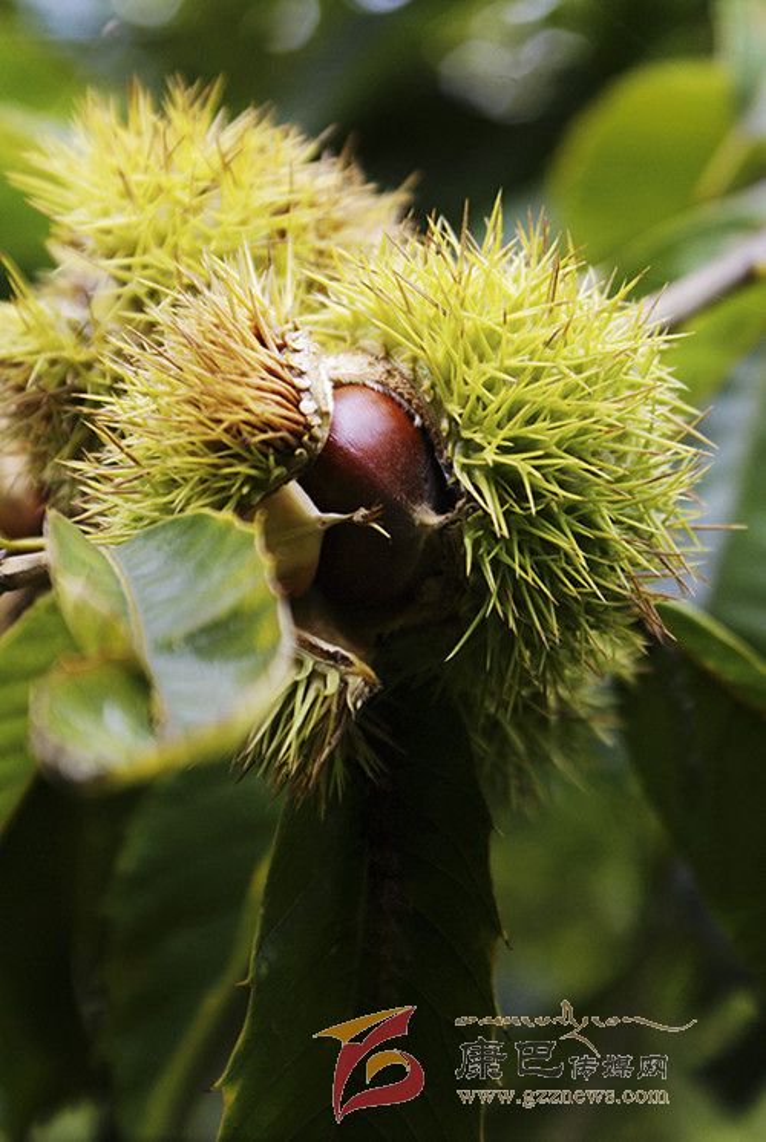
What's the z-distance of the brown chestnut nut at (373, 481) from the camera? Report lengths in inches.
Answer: 8.2 inches, roughly.
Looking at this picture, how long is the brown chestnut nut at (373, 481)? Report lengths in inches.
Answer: I'd put the brown chestnut nut at (373, 481) at 1.0 inches.
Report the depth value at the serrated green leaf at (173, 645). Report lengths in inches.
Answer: Roughly 6.9 inches from the viewpoint.
